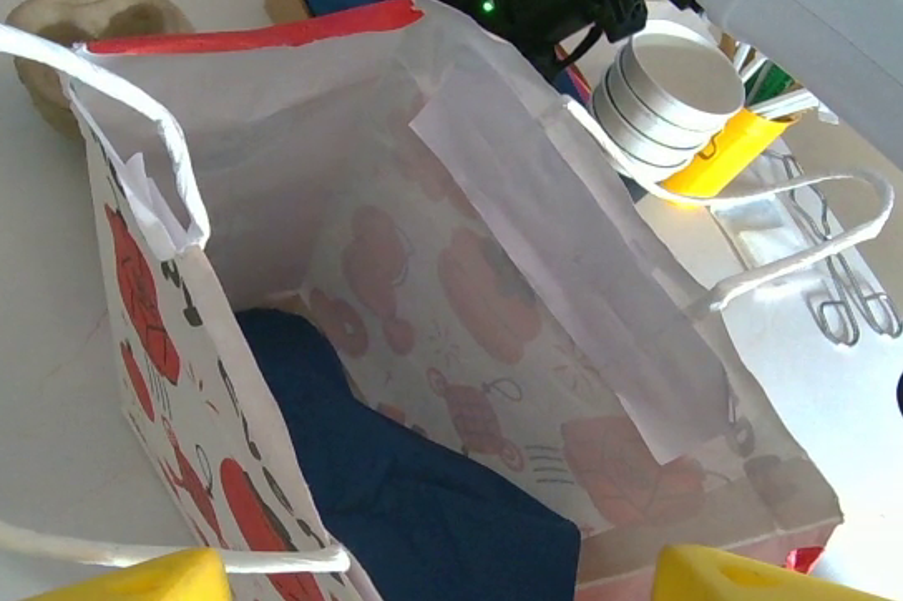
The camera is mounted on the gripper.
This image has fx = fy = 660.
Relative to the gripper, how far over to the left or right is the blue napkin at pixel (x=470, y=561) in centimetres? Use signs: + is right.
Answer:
1.2
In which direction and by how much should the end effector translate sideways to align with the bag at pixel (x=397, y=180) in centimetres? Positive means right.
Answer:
-1.6
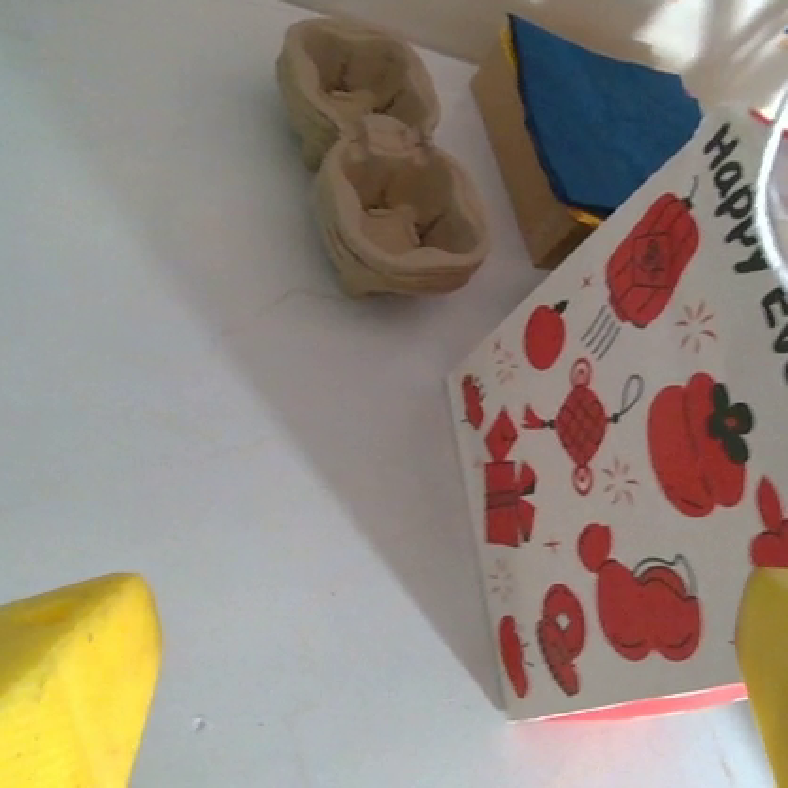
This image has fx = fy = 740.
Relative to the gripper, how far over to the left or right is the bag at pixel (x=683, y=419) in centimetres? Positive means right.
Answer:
9.9
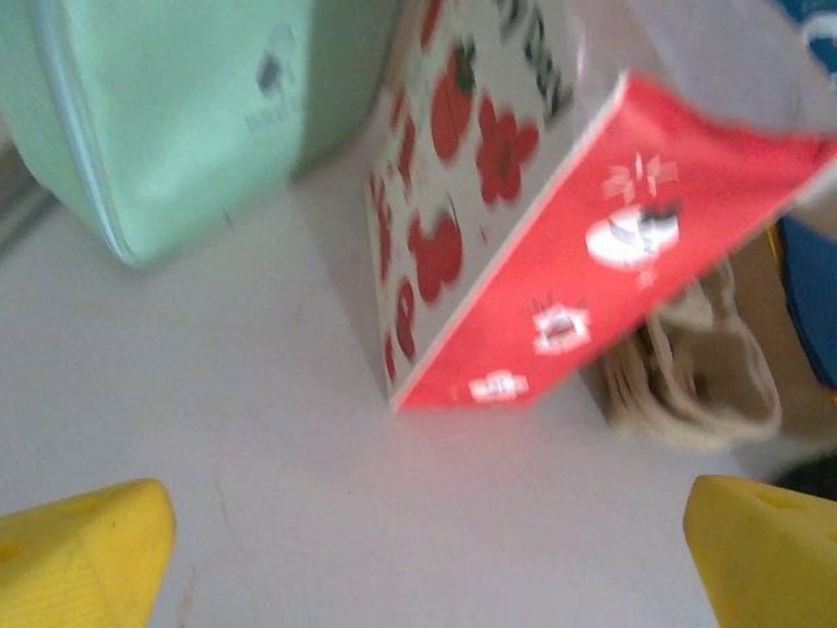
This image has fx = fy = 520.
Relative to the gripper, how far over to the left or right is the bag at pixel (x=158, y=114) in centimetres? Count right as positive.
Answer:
-14.0
